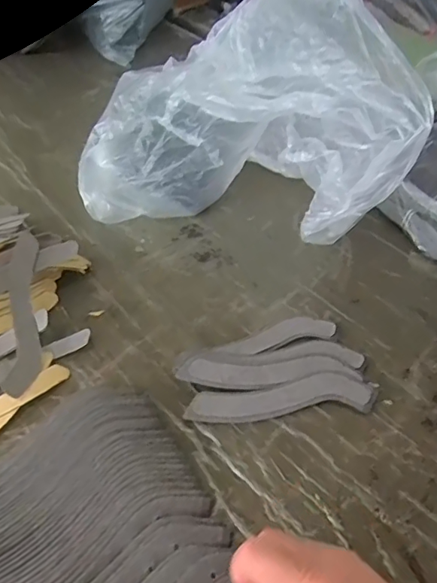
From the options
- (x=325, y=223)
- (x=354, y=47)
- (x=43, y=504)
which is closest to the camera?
(x=43, y=504)

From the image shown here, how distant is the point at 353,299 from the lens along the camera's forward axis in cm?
51.6

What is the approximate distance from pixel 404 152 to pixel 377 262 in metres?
0.146

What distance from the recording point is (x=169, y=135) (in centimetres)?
55.4

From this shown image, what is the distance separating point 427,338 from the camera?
494 millimetres

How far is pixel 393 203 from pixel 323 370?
0.233m

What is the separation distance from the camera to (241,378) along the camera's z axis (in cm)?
44.8

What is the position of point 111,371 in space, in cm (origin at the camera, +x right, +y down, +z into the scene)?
(-9.4, 7.1, 45.6)

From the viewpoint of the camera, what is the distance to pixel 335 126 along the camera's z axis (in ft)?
1.835

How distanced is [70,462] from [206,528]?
10.8cm

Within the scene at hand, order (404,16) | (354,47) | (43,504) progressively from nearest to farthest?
(43,504)
(354,47)
(404,16)

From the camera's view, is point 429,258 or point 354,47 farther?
point 429,258

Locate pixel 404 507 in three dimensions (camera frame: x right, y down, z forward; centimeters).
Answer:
(14.0, 16.2, 39.0)

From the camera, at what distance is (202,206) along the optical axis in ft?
1.946

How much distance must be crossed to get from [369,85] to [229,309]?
0.787 feet

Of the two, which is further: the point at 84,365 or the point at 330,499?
the point at 84,365

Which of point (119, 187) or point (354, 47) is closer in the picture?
point (354, 47)

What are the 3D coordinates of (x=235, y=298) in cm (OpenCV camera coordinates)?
(1.7, 0.7, 51.7)

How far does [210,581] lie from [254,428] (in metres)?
0.118

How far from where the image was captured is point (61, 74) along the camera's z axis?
775mm

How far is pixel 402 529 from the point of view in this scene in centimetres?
37.9

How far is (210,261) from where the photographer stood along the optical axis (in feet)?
1.806

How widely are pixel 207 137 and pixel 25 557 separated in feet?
1.363
